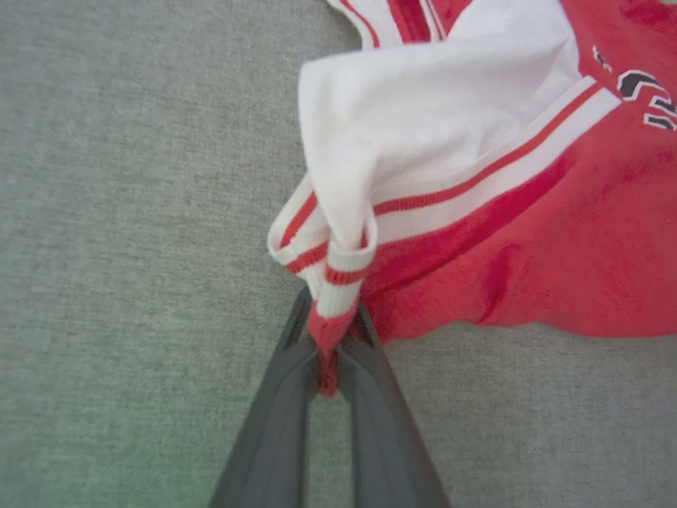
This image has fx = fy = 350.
1. Which is at a greater distance from the camera, the surface at (8, 98) or the garment at (597, 233)?
the garment at (597, 233)
2. So how far is the surface at (644, 195) from the garment at (597, 233)? Use inches.
1.6 inches
3. Estimate the camera's range to the surface at (269, 262). Use inches.
4.1 inches
4. How far does the surface at (494, 392) lie from the point of view of this shot? Use inches.
4.5 inches
